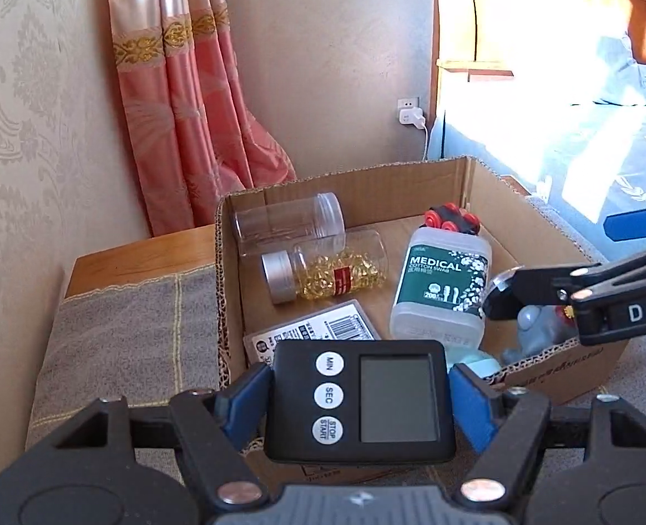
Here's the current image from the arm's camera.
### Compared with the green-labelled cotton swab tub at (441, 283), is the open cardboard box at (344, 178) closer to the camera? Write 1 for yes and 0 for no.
0

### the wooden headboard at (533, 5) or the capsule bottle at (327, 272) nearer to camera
the capsule bottle

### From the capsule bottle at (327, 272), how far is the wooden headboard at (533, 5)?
1433mm

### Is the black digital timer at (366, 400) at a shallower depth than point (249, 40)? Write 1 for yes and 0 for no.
1

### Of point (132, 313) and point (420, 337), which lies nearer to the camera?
point (420, 337)

